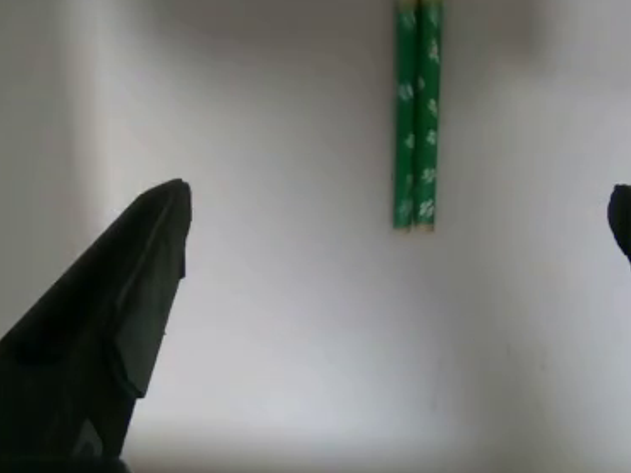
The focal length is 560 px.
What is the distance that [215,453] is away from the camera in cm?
26.1

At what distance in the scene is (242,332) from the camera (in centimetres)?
22.9

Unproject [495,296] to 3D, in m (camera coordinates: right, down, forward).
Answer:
(0.068, 0.023, 0.206)

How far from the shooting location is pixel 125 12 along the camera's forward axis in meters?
0.18

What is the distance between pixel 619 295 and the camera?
0.20 m

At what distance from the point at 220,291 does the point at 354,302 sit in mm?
52

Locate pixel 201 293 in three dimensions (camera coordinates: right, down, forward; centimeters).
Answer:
(-4.3, 2.2, 22.2)

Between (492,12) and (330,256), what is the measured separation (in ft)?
0.33

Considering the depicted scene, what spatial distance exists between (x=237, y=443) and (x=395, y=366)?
0.08 meters

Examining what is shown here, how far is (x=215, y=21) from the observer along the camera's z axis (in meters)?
0.18

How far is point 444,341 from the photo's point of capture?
0.22m

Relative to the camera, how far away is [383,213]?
0.651 feet

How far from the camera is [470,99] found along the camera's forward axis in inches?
6.93

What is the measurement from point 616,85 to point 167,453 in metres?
0.24
